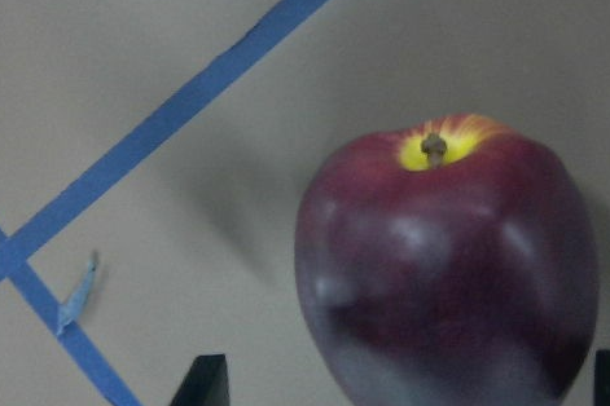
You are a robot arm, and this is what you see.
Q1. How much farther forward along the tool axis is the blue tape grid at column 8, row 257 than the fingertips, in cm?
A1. 4.9

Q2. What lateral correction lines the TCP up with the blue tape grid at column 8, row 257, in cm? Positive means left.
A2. +13.5

